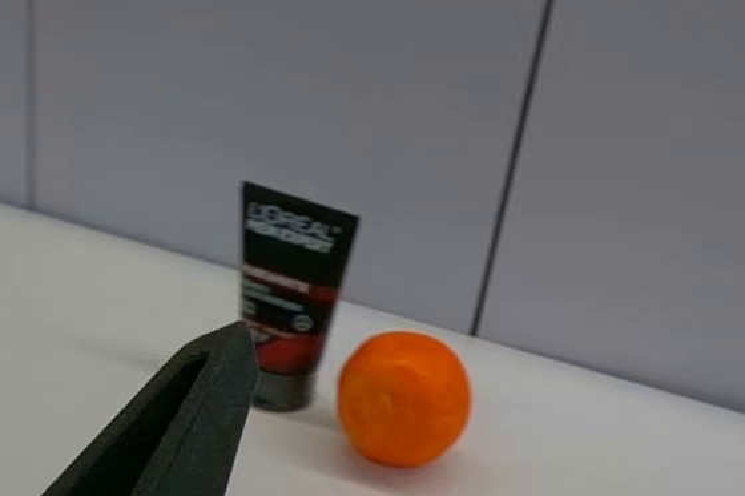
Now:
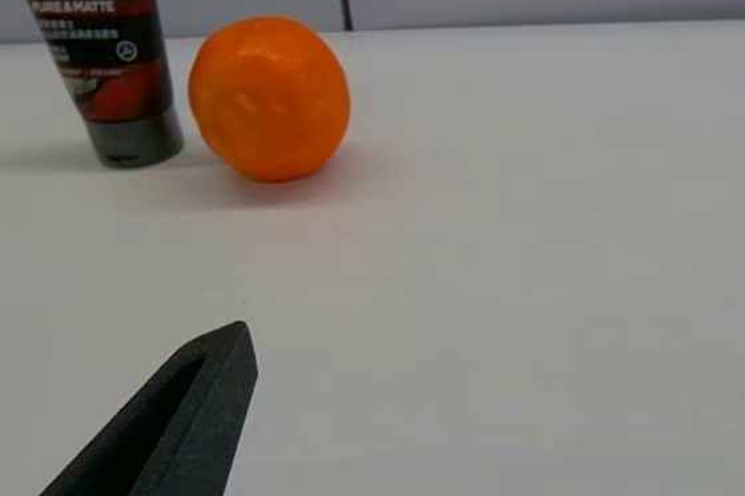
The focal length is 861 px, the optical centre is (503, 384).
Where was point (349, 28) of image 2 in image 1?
[474, 334]
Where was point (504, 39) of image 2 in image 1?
[615, 382]
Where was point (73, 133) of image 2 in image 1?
hidden
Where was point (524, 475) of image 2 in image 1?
out of view
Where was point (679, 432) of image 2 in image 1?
out of view
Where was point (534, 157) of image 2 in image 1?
out of view
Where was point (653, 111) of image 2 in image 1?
out of view
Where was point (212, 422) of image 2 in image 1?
on the gripper
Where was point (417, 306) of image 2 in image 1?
out of view
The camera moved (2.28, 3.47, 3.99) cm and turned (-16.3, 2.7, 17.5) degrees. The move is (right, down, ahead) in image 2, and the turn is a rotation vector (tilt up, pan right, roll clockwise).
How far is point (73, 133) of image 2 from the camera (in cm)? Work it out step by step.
Same point in image 1: hidden, so can't triangulate
Estimated depth ~ 49.7 cm
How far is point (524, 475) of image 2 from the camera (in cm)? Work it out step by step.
Same point in image 1: out of view, so can't triangulate
Estimated depth ~ 27.1 cm
